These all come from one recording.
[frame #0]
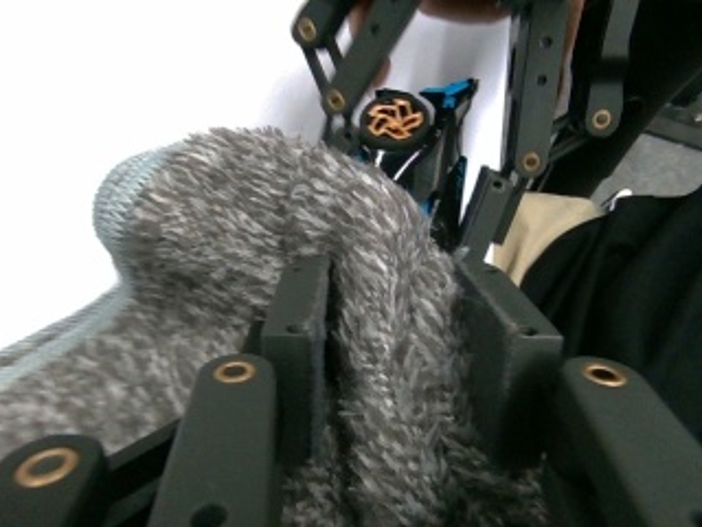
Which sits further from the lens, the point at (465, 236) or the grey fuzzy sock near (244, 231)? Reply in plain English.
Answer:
The point at (465, 236) is further away.
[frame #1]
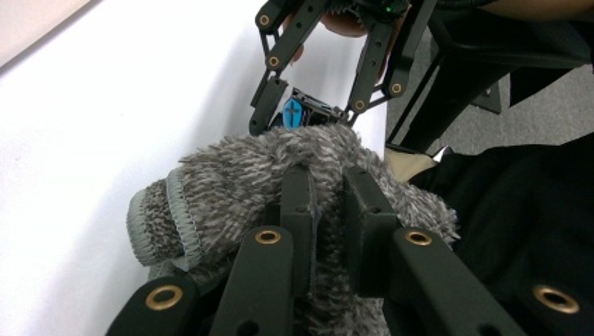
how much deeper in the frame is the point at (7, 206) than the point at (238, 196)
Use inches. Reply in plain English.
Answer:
The point at (7, 206) sits 4.4 inches further back.
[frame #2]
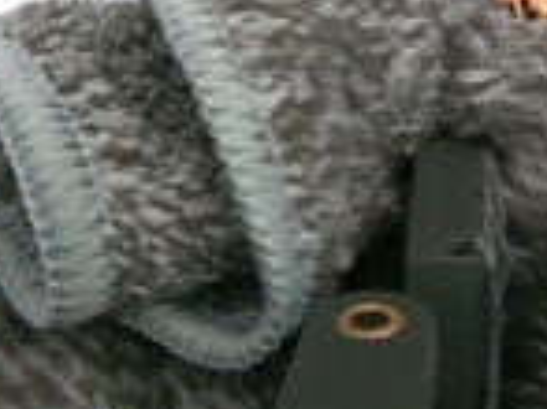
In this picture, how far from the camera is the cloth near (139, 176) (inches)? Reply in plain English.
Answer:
About 3.5 inches from the camera.
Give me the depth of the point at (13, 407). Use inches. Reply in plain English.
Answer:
Its depth is about 4.0 inches.
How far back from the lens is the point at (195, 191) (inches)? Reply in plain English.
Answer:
Somewhere near 3.5 inches.
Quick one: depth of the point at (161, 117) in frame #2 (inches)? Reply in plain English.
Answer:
It's roughly 3.6 inches from the lens.
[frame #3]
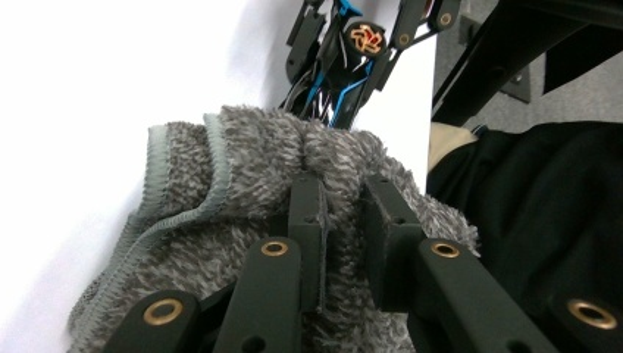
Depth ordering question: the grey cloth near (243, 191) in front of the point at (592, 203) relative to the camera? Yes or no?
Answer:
yes
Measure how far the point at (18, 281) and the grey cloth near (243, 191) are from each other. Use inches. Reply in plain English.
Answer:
5.1 inches or so.
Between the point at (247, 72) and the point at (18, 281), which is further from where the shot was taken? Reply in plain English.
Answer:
The point at (247, 72) is more distant.
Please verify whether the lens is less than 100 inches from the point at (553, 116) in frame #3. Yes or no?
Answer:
yes
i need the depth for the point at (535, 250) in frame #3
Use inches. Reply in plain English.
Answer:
Estimated at 10.3 inches.
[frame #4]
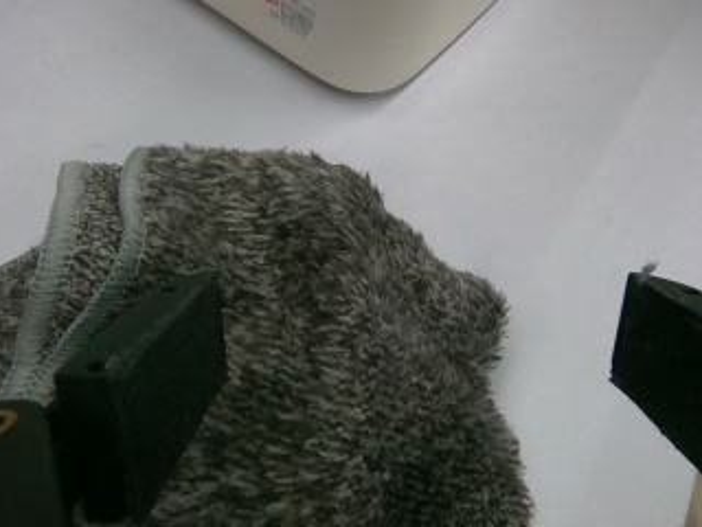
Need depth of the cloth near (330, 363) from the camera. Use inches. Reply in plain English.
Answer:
Approximately 4.2 inches.
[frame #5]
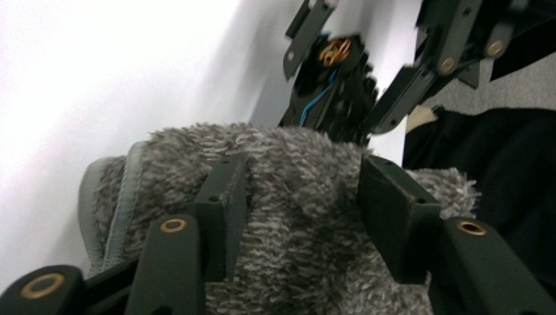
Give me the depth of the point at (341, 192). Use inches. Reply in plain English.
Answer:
The point at (341, 192) sits about 3.9 inches away.
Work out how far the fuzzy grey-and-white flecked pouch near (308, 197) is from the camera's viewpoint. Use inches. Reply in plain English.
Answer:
The camera is 4.3 inches from the fuzzy grey-and-white flecked pouch near (308, 197).
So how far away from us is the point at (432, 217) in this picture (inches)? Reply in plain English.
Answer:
The point at (432, 217) sits about 2.6 inches away.
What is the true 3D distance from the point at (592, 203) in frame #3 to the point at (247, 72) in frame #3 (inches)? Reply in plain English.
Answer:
11.9 inches
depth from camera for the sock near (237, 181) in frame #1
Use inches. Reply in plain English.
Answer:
It's 3.6 inches away.
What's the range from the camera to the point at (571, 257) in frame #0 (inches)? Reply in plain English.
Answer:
It's about 12.8 inches away.
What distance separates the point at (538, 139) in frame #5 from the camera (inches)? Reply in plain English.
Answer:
It's about 11.8 inches away.
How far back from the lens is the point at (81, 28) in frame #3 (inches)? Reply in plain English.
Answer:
About 7.5 inches from the camera.
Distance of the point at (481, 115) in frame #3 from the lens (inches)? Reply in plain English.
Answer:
The camera is 46.8 inches from the point at (481, 115) in frame #3.
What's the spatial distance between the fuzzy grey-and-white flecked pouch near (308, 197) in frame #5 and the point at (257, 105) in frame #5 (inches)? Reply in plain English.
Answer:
Around 3.9 inches, point to point.
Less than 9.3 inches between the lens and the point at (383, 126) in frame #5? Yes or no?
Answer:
yes
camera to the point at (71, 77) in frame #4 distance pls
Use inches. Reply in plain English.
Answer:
Depth: 8.1 inches.
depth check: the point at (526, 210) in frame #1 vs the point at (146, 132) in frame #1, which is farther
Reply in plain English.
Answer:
Farther: the point at (526, 210) in frame #1
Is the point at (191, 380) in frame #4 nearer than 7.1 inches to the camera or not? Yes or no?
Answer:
yes
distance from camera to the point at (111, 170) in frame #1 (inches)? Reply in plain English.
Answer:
Around 9.0 inches.
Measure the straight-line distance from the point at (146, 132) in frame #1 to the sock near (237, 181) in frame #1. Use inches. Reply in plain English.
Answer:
approx 7.4 inches
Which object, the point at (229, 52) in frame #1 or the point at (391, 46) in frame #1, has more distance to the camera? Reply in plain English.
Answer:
The point at (229, 52) in frame #1, I'd say.
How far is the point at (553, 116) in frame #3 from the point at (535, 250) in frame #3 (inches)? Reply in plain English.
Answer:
That's roughly 52.7 inches.
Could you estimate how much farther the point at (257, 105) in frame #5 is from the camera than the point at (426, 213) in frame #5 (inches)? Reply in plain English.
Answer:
The point at (257, 105) in frame #5 sits 4.9 inches further back.
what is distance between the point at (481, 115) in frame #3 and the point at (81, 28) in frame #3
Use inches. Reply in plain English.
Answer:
About 50.0 inches, straight-line.
